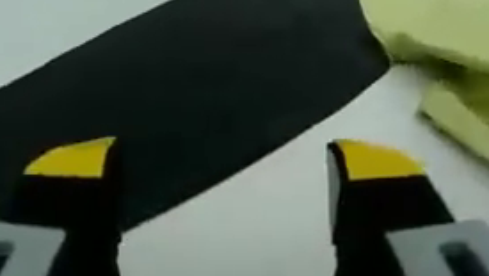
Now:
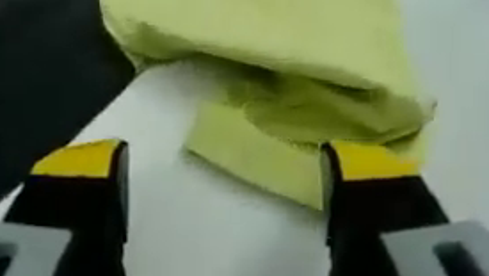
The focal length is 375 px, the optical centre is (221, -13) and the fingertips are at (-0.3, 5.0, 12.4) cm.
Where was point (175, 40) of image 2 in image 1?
[418, 45]
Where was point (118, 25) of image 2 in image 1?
[382, 34]
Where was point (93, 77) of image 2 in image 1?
[365, 65]
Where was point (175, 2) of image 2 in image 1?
[412, 26]
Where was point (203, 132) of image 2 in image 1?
[430, 104]
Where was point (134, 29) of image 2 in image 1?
[393, 37]
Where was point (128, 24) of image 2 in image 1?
[389, 33]
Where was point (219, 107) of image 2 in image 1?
[438, 91]
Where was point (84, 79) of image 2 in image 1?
[360, 66]
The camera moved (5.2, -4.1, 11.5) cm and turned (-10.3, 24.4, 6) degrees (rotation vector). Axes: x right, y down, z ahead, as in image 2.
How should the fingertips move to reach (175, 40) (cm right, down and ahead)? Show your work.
Same point in image 1: (418, 45)
Lens distortion: large, but it has little effect on this depth
With the camera's turn undone = (418, 45) rotated by (10.3, -24.4, -6) degrees = (243, -37)
Shift in y = -37 - 40 = -77 px
Pixels from centre = -37 - (-13) = -24 px
Depth = (focal length * move down - pixels from centre * move ahead) / shift = (375 * (-4.1) - (-24) * 11.5) / (-77) = (-1537.5 - (-276)) / (-77) = -1261.5 / (-77) = 16.4 cm
Right of the camera = (x - centre x) * depth / focal length = (175 - 221) * 16.4 / 375 = -2.0 cm
Down from the camera = (y - centre y) * depth / focal length = (40 - (-13)) * 16.4 / 375 = 2.3 cm
Offset = (right, down, depth) - fingertips = (-2.0, 2.3, 16.4) - (-0.3, 5.0, 12.4) = (-1.7, -2.7, 4.0) cm
Between the fingers? no
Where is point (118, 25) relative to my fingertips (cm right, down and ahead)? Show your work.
Same point in image 1: (382, 34)
Lens distortion: too large to triangulate
Estimated depth ≈ 17.7 cm
Right of the camera ≈ -5.0 cm
Down from the camera ≈ 1.9 cm
Offset = (right, down, depth) - fingertips = (-5.0, 1.9, 17.7) - (-0.3, 5.0, 12.4) = (-4.7, -3.1, 5.3) cm
Between the fingers? no
